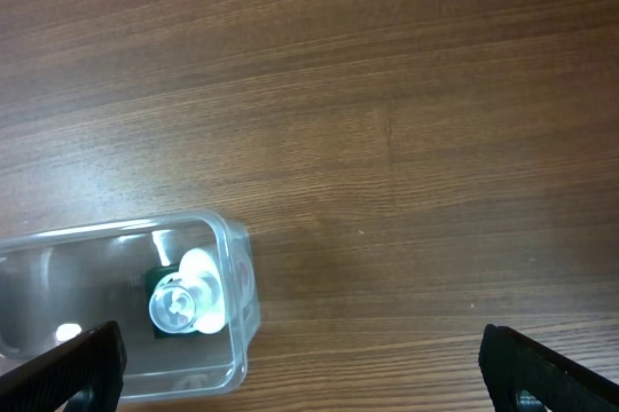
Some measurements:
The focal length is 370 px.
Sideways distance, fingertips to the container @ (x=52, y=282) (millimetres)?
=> 271 mm left
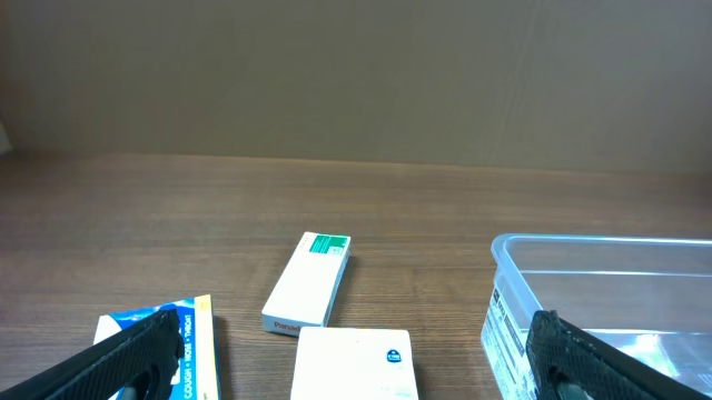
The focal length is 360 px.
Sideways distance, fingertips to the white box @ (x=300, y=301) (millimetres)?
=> 46 mm left
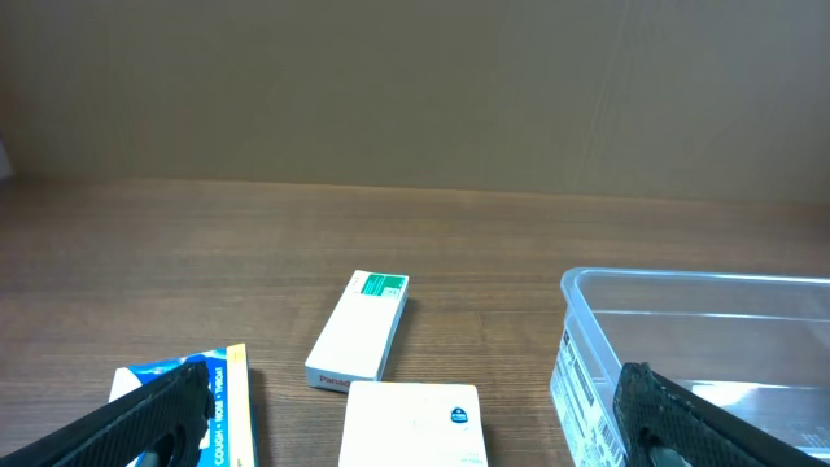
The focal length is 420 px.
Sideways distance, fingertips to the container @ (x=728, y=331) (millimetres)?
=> 223 mm right
